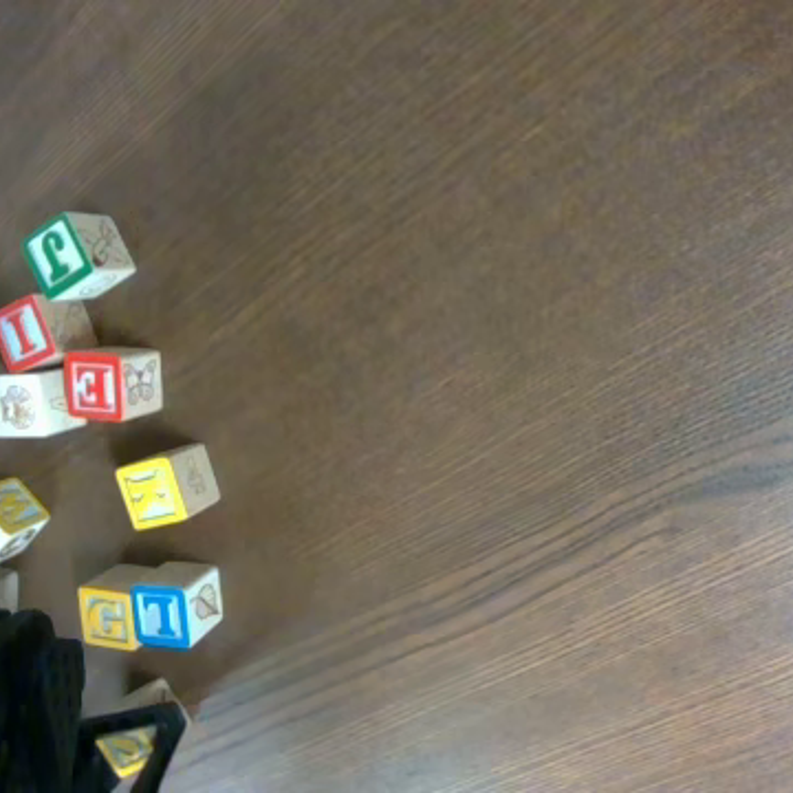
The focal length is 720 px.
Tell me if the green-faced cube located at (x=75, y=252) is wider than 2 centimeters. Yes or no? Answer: yes
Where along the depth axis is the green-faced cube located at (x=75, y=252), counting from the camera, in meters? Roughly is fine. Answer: 0.31 meters
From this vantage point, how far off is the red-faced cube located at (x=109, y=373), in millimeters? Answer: 321 millimeters
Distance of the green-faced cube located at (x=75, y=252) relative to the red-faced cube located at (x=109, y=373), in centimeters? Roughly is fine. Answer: 6 centimeters
